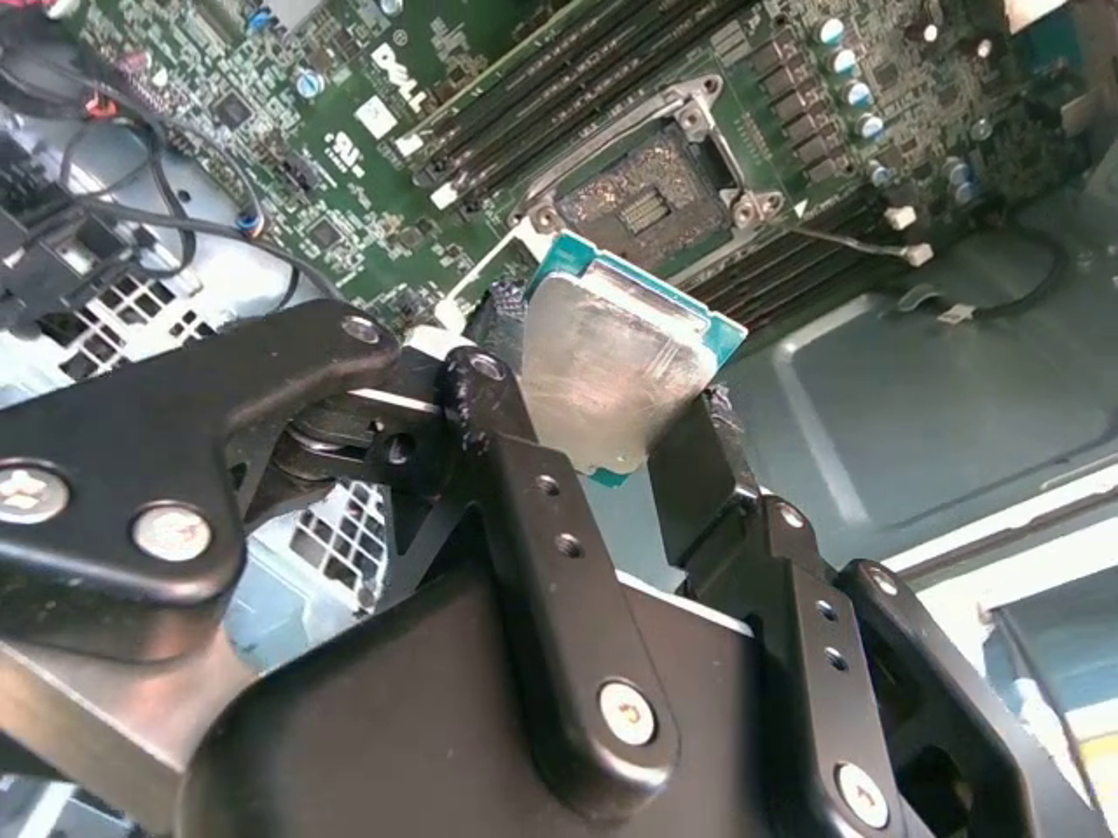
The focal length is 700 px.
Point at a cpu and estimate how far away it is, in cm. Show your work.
Position in the image: (612, 358)
Endpoints: (524, 320), (680, 409)
Size in pixels = sqrt((680 - 524)^2 + (409 - 320)^2) = 180 px
Actual size ≈ 3.9 cm
Depth = focal length * actual size / size in pixels = 700 * 3.9 / 180 = 15.2 cm
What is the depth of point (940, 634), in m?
0.105
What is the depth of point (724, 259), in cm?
30.9
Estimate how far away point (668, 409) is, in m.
0.151
